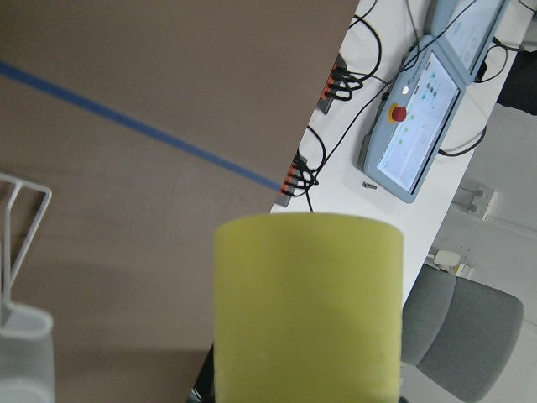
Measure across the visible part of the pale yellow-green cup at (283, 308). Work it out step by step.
Physical span: about 6.0 cm
Endpoints: (215, 308), (401, 308)
Apparent span = 401 - 215 = 186 px
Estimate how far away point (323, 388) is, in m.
0.106
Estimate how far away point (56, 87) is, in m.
0.337
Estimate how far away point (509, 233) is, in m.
2.033
